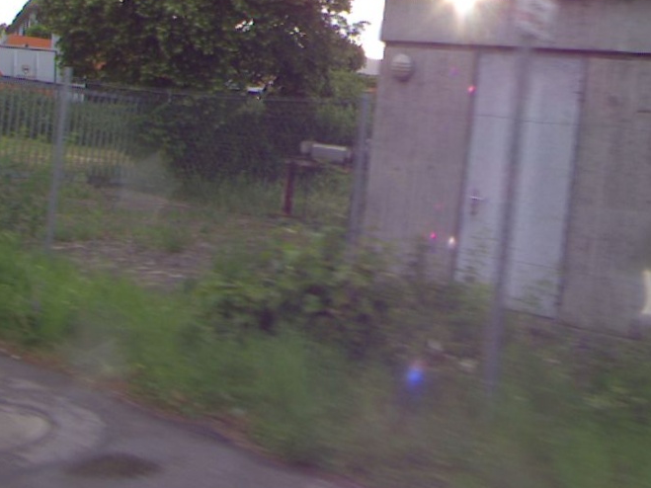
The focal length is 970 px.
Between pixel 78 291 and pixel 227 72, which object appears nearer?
pixel 78 291

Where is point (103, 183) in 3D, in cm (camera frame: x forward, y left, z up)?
(2033, 443, 121)

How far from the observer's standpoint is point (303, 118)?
24.1 meters

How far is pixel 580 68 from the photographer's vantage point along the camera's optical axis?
931 centimetres

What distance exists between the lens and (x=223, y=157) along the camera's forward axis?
22.3 meters

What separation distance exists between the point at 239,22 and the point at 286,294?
586 inches

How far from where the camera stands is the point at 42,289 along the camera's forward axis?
6.27 meters

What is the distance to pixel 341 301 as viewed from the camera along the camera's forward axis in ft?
20.8

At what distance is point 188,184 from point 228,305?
15.0 metres

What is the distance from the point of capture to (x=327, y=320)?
20.1ft

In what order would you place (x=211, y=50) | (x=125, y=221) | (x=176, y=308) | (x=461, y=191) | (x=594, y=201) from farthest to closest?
(x=211, y=50) > (x=125, y=221) > (x=461, y=191) > (x=594, y=201) > (x=176, y=308)

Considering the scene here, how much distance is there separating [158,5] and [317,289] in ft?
47.1

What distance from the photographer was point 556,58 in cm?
944

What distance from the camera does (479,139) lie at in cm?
1001

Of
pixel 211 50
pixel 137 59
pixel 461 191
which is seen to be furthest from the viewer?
pixel 137 59

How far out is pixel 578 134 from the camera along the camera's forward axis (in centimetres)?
934

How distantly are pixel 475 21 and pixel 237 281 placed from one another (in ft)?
14.4

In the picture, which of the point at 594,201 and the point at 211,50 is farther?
the point at 211,50

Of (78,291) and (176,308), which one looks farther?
(176,308)

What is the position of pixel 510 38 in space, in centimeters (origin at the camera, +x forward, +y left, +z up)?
(971, -189, 203)

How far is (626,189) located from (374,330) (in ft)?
12.8

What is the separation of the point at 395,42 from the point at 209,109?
10349 millimetres

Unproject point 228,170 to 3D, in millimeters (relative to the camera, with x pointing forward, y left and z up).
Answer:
(22213, 2127, 1605)
